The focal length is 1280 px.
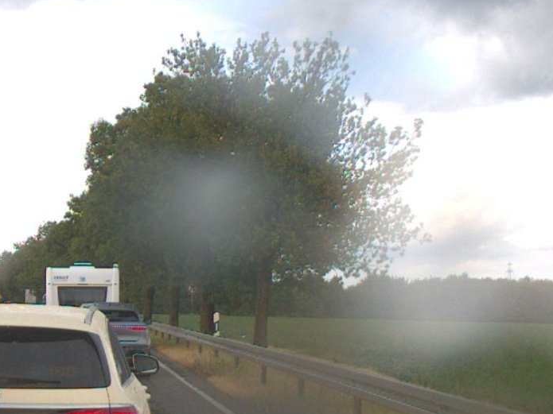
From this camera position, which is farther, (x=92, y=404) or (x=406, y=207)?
(x=406, y=207)

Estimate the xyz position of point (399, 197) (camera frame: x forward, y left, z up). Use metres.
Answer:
(42.77, -3.97, 0.27)

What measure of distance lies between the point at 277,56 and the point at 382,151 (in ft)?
22.2

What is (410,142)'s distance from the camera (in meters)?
46.4

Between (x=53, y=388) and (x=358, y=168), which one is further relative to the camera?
(x=358, y=168)

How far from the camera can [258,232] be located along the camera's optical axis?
134 ft

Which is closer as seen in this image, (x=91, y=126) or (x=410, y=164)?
(x=410, y=164)

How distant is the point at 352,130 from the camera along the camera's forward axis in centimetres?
4467

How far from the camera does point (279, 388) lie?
2174 centimetres

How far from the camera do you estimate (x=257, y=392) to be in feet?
67.6

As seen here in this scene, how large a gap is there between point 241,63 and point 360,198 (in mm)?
6145

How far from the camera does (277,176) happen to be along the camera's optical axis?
43.8 metres

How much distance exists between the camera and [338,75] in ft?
152

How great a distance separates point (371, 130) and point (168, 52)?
8.03 m

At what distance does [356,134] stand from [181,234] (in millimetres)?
18619

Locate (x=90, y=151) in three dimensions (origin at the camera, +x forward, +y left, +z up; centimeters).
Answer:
(6691, 973, 279)

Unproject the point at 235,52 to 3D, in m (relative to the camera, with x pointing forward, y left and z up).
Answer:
(46.27, 1.46, 5.24)

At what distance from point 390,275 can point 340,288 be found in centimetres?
185

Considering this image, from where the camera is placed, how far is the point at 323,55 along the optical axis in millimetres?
46240

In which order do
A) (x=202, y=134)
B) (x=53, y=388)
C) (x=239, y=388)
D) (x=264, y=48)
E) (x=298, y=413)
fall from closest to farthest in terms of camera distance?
(x=53, y=388), (x=298, y=413), (x=239, y=388), (x=202, y=134), (x=264, y=48)

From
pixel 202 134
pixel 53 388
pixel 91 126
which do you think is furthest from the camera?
pixel 91 126

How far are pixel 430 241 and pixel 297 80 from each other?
23.9 ft

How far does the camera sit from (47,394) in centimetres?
684
